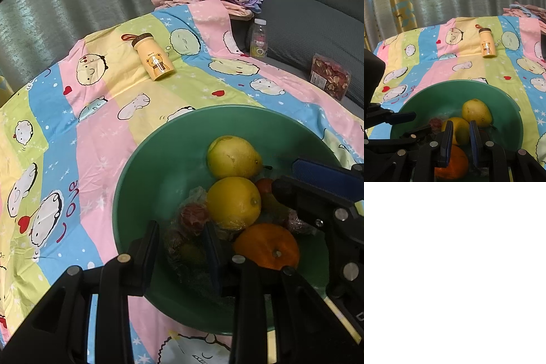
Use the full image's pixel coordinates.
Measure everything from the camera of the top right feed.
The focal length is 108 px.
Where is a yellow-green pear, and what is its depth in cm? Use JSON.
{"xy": [476, 112], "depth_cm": 19.3}
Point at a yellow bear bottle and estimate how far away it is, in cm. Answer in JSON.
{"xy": [486, 43], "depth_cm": 43.2}
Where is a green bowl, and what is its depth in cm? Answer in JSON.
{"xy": [444, 95], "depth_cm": 23.5}
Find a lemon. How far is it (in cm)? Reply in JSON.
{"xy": [460, 130], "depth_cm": 16.6}
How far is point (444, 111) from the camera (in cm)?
24.5
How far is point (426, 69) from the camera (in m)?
0.46
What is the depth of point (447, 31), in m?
0.49
